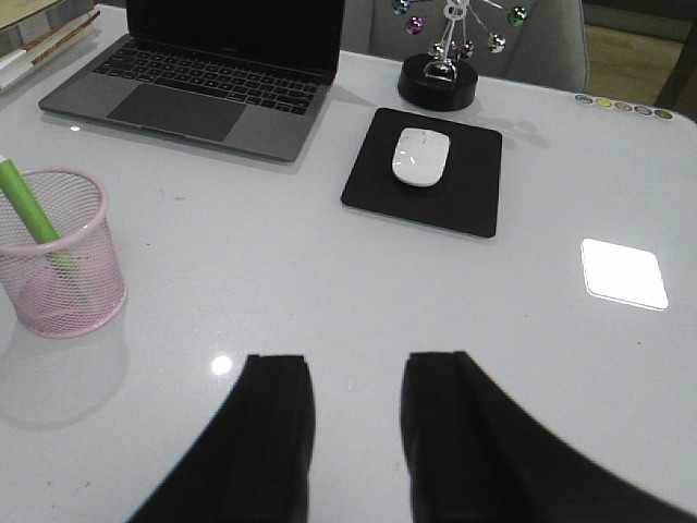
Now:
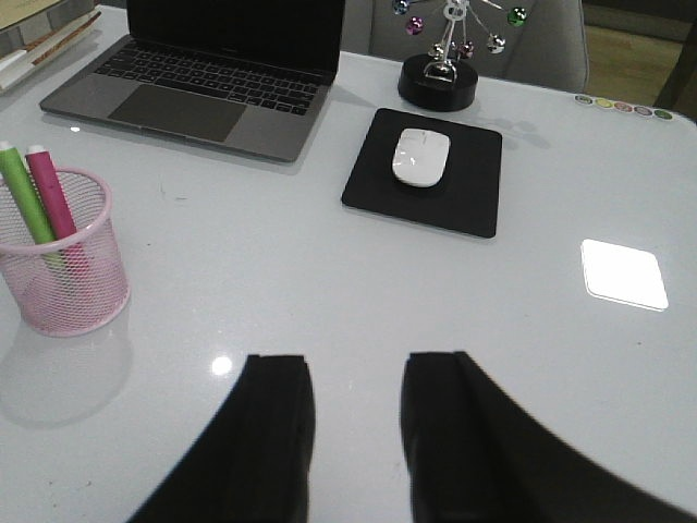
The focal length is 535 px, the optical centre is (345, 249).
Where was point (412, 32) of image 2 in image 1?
[412, 31]
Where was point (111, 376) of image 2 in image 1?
[110, 376]
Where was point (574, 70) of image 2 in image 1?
[574, 69]
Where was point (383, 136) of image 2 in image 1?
[383, 136]
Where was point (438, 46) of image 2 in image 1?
[438, 45]
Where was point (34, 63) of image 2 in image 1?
[33, 63]
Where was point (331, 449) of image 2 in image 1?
[330, 450]
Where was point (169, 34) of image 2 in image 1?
[168, 33]
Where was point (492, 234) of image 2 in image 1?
[492, 234]
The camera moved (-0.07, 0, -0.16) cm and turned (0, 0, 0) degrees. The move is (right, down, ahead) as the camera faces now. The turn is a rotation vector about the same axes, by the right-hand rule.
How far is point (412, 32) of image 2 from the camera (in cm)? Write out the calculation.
Match in image 1: (412, 31)
Lens distortion: small
With the camera's turn undone = (412, 31) rotated by (0, 0, 0) degrees = (412, 31)
Shift in y = 31 - 32 = -1 px, too small to triangulate
Depth by eye ≈ 71.4 cm
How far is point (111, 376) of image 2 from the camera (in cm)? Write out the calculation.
Match in image 1: (110, 376)
Lens distortion: small
With the camera's turn undone = (110, 376) rotated by (0, 0, 0) degrees = (110, 376)
Shift in x = 110 - 111 = -1 px, too small to triangulate
Depth by eye ≈ 39.7 cm
